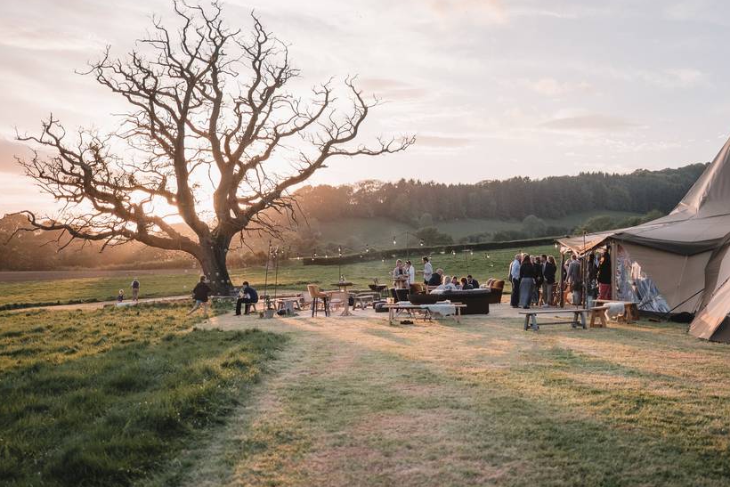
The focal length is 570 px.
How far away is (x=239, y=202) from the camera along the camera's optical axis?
24.6 m

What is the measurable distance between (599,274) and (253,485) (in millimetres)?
14488

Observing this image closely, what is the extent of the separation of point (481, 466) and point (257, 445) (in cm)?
192

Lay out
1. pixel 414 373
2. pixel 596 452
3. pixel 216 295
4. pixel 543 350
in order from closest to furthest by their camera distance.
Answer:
1. pixel 596 452
2. pixel 414 373
3. pixel 543 350
4. pixel 216 295

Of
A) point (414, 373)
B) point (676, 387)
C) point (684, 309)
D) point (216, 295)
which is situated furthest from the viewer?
point (216, 295)

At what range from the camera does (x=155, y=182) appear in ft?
78.9

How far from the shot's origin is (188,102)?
23496 mm

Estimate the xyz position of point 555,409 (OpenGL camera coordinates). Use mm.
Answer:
(1908, -1662, -5674)

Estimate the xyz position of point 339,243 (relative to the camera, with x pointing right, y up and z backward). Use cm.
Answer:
(-272, -1, -6223)

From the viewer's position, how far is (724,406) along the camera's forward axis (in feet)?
18.7

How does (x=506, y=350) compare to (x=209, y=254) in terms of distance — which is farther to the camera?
(x=209, y=254)

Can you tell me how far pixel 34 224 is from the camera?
23.0m

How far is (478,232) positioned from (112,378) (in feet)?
212

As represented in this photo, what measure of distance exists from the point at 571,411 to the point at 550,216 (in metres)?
74.1

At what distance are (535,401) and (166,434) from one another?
12.1 ft

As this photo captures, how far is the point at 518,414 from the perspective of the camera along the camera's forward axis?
18.3ft

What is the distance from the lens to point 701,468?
414 cm

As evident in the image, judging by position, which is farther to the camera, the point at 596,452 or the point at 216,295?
the point at 216,295

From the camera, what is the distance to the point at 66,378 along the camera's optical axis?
24.4 ft

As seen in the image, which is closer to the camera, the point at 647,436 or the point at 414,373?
the point at 647,436

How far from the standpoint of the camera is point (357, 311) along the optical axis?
18882 millimetres

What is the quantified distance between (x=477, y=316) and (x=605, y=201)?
68.3 meters

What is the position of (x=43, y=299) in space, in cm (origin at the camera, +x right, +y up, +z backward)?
(-1414, -247, -2569)
